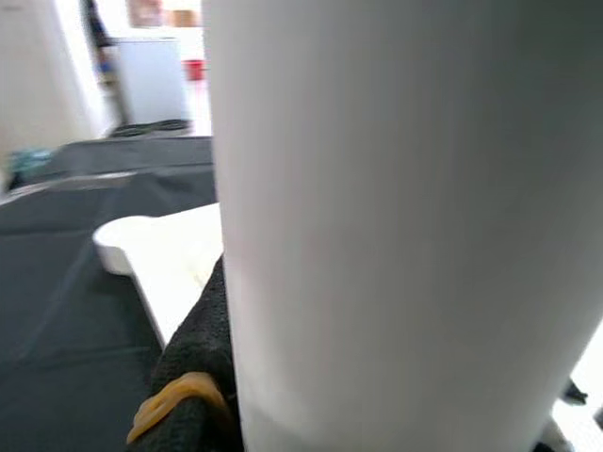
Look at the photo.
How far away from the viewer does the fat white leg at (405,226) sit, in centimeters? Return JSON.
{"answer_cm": 4.7}
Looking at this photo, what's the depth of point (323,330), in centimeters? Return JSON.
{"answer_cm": 5.7}
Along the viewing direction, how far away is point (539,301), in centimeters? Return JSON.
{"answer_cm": 5.0}
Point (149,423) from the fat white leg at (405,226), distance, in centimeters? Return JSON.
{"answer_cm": 5.2}
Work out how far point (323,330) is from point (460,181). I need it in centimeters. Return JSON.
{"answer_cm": 2.9}
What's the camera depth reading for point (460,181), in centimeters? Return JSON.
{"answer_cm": 4.4}
